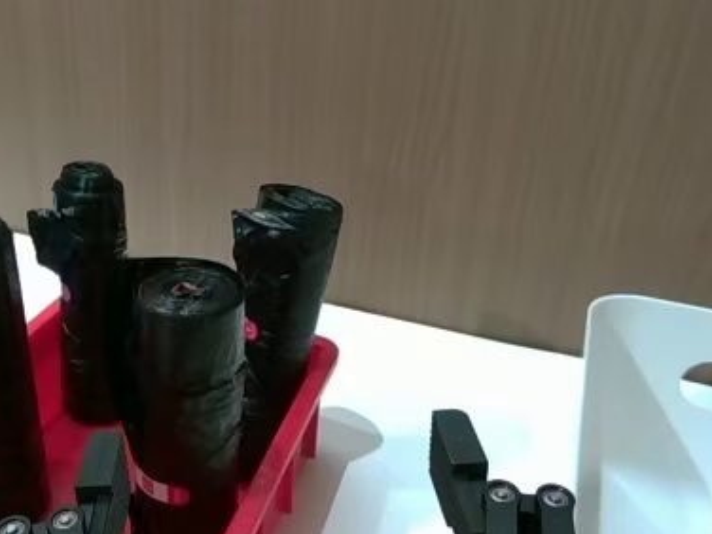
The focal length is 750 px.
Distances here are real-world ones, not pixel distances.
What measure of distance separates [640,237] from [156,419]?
14.61 inches

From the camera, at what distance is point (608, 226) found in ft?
1.764

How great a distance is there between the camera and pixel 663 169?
51.2cm

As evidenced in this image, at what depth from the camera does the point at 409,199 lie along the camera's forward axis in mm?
567

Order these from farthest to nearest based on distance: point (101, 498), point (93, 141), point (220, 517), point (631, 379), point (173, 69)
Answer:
1. point (93, 141)
2. point (173, 69)
3. point (631, 379)
4. point (220, 517)
5. point (101, 498)

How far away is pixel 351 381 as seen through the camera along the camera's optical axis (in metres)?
0.531

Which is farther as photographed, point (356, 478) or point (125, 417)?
point (356, 478)

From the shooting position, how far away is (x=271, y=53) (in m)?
0.545

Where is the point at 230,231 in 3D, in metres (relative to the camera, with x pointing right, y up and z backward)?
(-0.106, 0.030, -0.619)

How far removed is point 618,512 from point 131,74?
0.458 meters

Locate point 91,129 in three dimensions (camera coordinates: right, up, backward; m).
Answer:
(-0.227, 0.118, -0.612)

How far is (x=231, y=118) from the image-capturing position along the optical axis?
22.63 inches

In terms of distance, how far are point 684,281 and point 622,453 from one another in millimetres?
146

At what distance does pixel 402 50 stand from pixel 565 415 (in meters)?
0.270

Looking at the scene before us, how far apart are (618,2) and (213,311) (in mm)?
343

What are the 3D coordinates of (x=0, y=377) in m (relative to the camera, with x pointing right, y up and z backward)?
(-0.165, -0.052, -0.333)

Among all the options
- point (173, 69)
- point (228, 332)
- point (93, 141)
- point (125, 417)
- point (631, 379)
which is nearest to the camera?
point (228, 332)

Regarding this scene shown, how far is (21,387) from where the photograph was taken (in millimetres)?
346

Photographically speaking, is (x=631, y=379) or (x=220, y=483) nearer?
(x=220, y=483)

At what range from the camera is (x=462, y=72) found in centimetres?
51.7

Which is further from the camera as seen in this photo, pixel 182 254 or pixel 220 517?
pixel 182 254

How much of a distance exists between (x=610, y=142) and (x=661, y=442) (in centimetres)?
19.1

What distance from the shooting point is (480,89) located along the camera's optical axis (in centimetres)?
51.9
